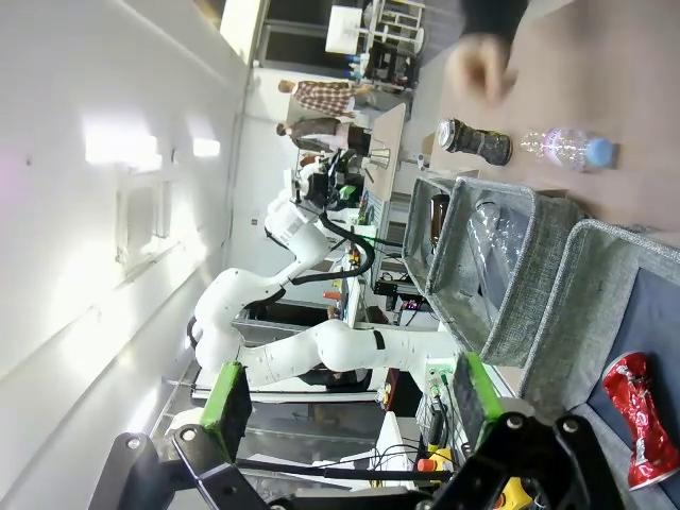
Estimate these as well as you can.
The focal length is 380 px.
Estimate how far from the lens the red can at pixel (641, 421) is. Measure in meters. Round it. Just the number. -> 0.23
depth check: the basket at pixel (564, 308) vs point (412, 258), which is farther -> point (412, 258)
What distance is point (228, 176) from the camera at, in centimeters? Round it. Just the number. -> 546
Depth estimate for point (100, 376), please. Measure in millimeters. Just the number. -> 2462
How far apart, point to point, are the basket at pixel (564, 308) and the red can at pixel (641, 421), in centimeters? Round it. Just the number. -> 15
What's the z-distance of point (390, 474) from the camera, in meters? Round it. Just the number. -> 0.70
